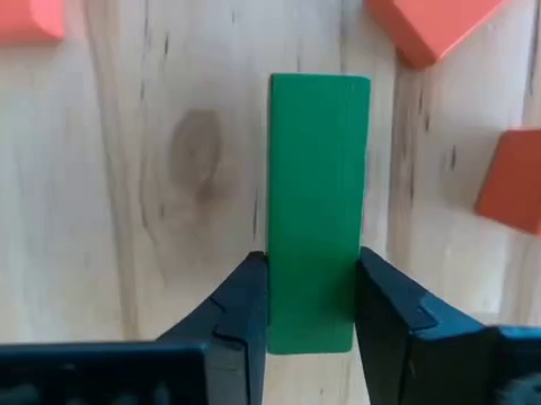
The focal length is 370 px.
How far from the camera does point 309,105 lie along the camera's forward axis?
94 millimetres

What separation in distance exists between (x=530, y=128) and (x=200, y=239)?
12.2cm

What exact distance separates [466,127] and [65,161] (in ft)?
0.454

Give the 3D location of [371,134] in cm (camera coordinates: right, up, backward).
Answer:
(3.5, 2.3, -12.6)

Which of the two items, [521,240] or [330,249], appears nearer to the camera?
[330,249]

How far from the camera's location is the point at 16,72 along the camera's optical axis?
12.0cm

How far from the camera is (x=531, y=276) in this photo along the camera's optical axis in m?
0.136

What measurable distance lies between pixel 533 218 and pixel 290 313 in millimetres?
75

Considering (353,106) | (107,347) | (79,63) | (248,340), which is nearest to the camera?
(107,347)

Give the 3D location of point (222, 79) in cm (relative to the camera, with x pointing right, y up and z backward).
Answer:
(-1.6, 4.1, -12.2)

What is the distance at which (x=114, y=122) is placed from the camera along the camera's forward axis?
12.4 cm

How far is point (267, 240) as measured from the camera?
0.331ft

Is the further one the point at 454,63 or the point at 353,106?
the point at 454,63

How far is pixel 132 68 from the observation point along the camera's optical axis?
121 mm

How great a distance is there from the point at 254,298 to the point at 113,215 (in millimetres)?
77

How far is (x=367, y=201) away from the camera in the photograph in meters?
0.130

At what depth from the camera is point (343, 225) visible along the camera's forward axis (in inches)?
3.89
